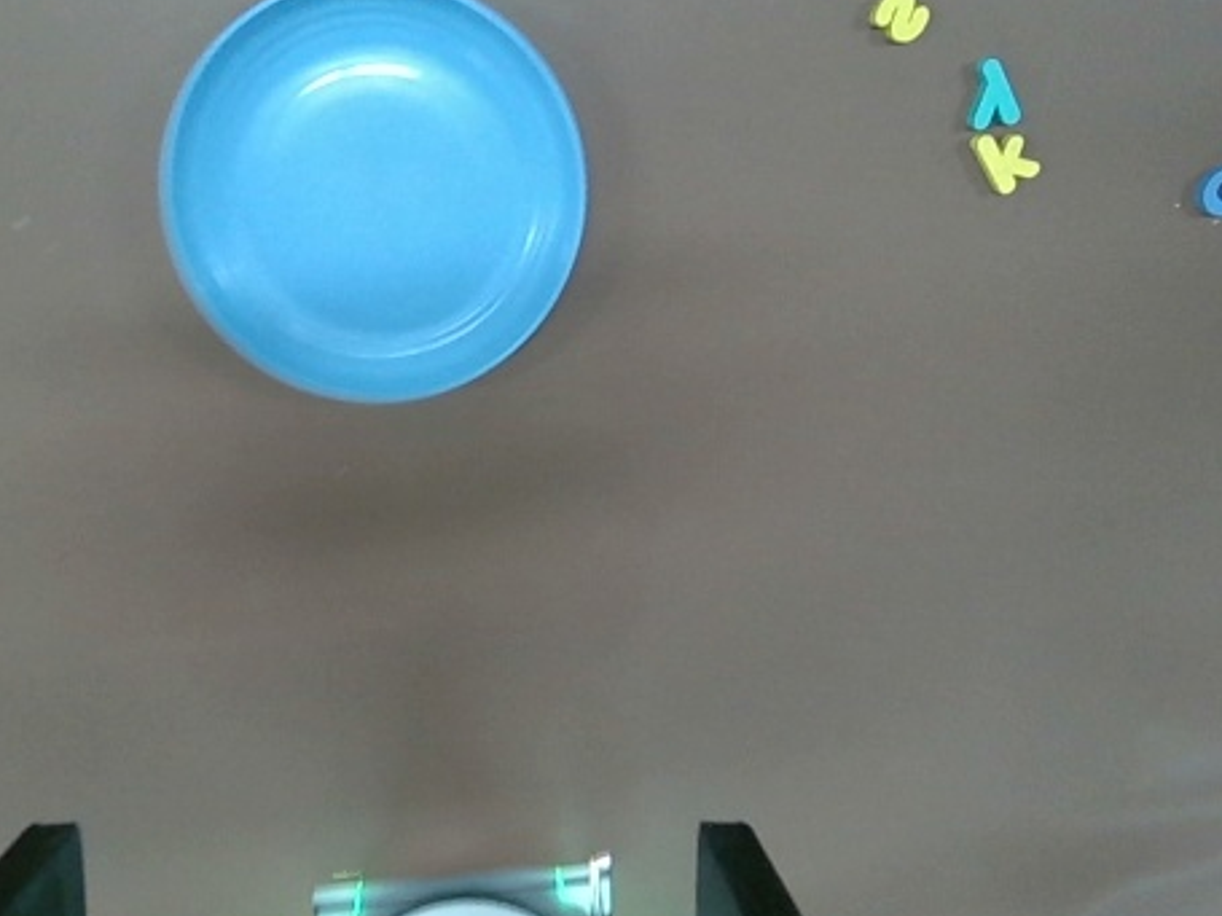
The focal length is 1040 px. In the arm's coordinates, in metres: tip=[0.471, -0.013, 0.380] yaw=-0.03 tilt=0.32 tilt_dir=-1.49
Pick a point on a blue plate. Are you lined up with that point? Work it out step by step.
Blue plate: at (377, 186)
Going straight down, the gripper lands at: (406, 271)
Offset right in the picture ≈ -0.012 m
Offset up in the picture ≈ 0.042 m
Picture right, in the arm's axes = (cos(yaw), sin(yaw)) = (cos(-0.03), sin(-0.03)) = (1.000, -0.030)
Picture up, in the arm's axes = (-sin(yaw), cos(yaw)) = (0.030, 1.000)
Move = offset right × picture right + offset up × picture up = -0.012 × (1.000, -0.030) + 0.042 × (0.030, 1.000) = (-0.011, 0.042) m
Goal = tip + move = (0.471, -0.013) + (-0.011, 0.042) = (0.460, 0.029) m
Distance to move = √((-0.011)² + 0.042²) = 0.043 m
Lined up (within 0.02 m)? 0.043 ≥ 0.02, so no
